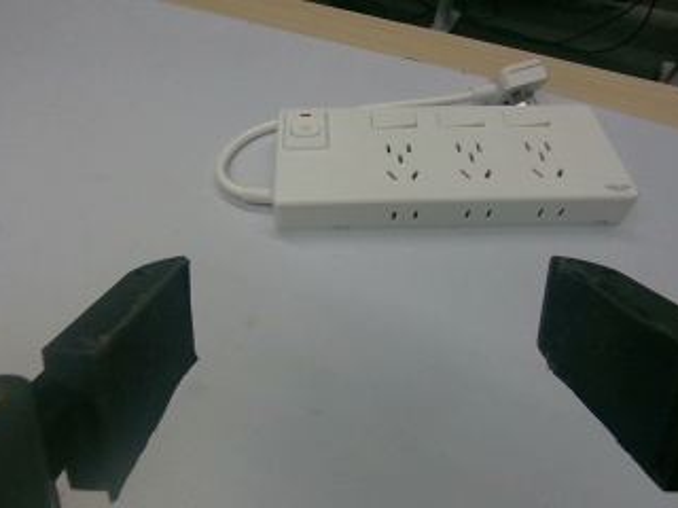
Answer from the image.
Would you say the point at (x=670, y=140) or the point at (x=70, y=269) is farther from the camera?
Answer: The point at (x=670, y=140)
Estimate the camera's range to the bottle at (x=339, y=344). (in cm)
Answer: No bottle in view
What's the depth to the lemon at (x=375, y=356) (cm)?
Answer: Lemon not visible
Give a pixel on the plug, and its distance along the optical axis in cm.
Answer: (x=518, y=75), 32.0 cm
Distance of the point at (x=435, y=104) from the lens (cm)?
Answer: 32.8 cm
